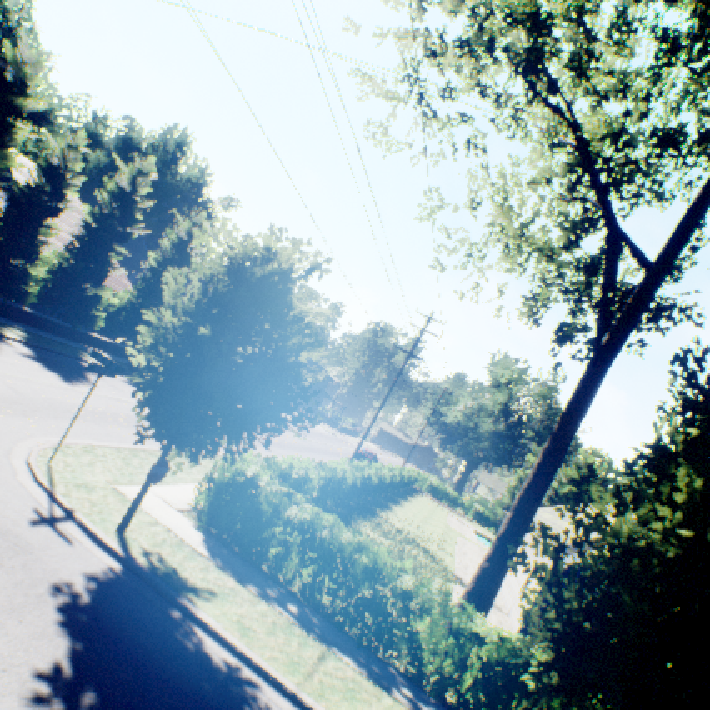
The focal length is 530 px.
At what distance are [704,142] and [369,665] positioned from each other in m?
16.1

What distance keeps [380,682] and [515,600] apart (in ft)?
47.9

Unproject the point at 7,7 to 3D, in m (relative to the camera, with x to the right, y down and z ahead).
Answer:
(-15.34, -15.28, 22.24)

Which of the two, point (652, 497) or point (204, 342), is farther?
point (204, 342)

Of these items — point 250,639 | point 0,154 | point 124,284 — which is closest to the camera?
point 250,639

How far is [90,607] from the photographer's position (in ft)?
23.1

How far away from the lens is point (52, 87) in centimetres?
2526

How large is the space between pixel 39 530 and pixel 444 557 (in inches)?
899

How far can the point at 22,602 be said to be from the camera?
6.32 metres

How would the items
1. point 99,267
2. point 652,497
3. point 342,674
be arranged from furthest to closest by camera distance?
point 99,267, point 342,674, point 652,497

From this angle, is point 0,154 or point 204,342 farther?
point 0,154

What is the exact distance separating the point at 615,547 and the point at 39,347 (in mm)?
21863

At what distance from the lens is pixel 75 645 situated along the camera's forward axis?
6163 mm

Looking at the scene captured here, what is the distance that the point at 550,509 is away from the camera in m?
34.9

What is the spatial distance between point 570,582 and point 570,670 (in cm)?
118

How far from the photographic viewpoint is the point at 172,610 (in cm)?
818

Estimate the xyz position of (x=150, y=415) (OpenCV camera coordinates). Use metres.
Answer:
(-3.76, 1.11, 9.42)

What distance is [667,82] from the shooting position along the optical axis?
14.7 m

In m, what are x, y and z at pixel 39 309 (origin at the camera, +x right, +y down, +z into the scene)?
(-18.46, -2.66, 29.49)

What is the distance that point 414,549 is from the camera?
24.8m

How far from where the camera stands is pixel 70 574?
7.50m

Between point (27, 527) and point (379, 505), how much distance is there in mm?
26131

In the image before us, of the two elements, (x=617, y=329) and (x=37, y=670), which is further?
(x=617, y=329)
